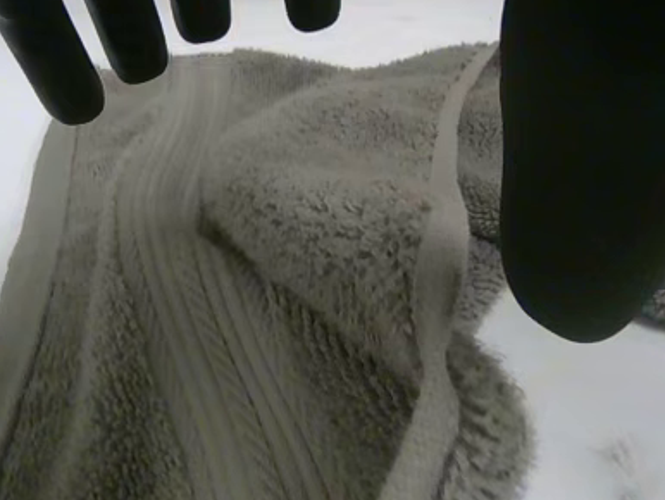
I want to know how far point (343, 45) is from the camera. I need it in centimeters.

48.2 cm or so.

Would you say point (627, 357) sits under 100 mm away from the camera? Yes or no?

No

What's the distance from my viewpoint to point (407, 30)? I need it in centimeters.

I'd estimate 52.0 cm.

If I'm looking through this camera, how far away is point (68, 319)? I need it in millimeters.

Estimated at 224 mm.

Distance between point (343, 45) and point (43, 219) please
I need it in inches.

Estimated: 11.0 in.

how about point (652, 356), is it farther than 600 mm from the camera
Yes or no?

No

